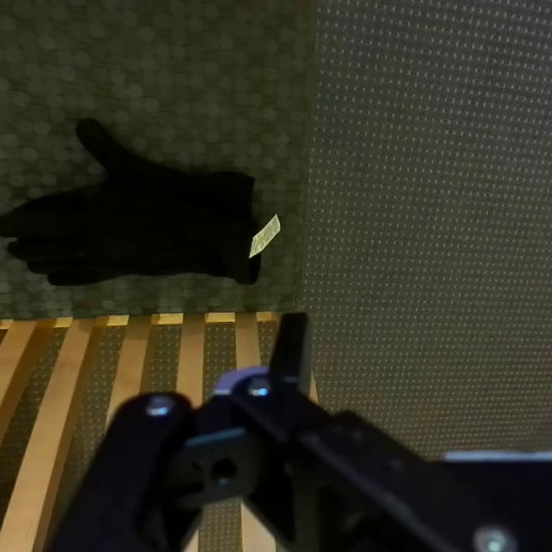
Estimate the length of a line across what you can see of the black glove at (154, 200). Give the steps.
Actual span ~ 22.6 cm
Edges: (26, 202), (250, 200)
Span in pixels = sqrt((250 - 26)**2 + (202 - 200)**2) = 224 px
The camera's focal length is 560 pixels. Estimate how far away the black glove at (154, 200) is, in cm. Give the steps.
Distance from the camera = focal length * actual span / span in pixels = 560 * 22.6 / 224 = 56.5 cm
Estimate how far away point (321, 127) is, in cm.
130.3
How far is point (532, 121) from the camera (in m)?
1.412
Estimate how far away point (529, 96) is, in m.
1.380
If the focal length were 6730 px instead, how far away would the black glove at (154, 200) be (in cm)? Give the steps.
Distance from the camera = focal length * actual span / span in pixels = 6730 * 22.6 / 224 = 679.0 cm
